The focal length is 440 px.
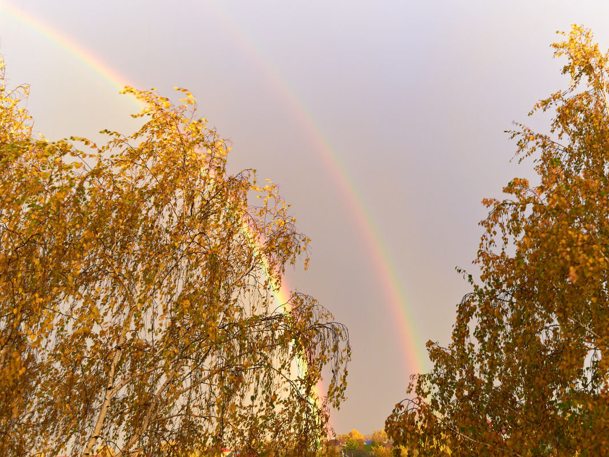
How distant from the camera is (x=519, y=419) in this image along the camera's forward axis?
5.82 m

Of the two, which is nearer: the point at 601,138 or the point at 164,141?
the point at 164,141

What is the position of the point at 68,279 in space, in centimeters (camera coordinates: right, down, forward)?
(-227, 49, 422)

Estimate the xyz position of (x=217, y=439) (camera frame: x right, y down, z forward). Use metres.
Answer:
(-0.92, 2.21, 4.61)

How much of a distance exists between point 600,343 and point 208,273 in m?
4.63

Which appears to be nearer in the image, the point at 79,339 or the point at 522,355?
the point at 79,339

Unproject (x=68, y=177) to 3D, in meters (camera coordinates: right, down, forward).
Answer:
(-2.54, -0.55, 4.71)

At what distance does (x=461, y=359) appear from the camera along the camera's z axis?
21.1ft

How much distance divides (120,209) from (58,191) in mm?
892

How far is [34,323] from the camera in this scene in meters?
4.07

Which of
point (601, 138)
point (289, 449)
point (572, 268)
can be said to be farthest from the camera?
point (601, 138)

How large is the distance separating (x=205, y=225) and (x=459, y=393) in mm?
4308

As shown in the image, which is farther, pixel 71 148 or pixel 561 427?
pixel 561 427

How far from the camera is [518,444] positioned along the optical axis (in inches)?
196

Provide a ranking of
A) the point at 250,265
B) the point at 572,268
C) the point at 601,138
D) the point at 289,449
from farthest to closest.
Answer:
the point at 601,138, the point at 250,265, the point at 289,449, the point at 572,268

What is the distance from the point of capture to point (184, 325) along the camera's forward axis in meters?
5.36

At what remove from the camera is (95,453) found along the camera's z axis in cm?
492

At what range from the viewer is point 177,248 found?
17.6ft

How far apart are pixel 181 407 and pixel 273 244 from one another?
2623 mm

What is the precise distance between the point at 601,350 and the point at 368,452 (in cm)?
2101

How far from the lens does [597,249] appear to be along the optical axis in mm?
4598

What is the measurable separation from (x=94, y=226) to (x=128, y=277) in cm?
82

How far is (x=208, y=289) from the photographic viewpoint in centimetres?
516
